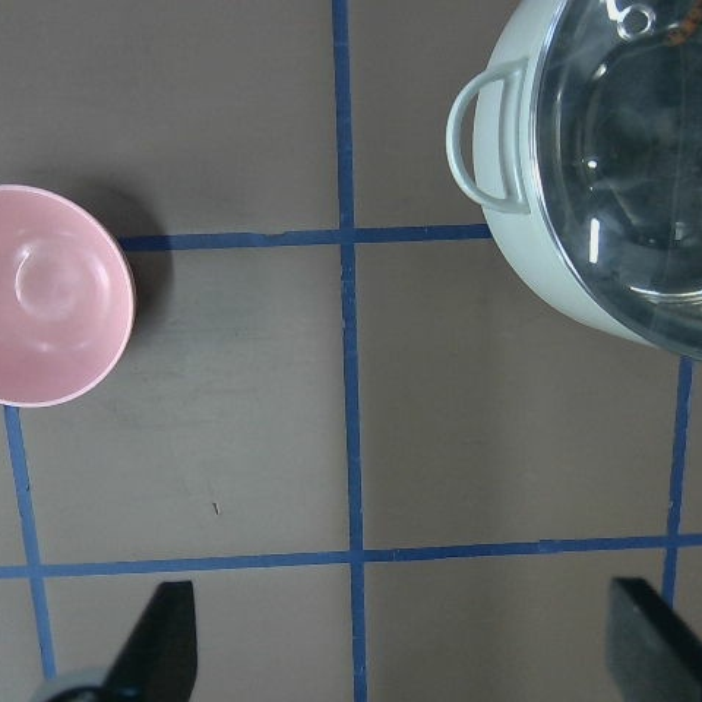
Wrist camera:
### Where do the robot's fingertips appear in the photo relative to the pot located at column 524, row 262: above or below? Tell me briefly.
In the photo, the robot's fingertips are below the pot located at column 524, row 262.

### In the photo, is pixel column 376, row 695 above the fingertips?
No.

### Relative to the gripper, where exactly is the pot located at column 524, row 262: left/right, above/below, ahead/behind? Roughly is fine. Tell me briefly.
Approximately 9 centimetres right, 9 centimetres up and 24 centimetres forward.

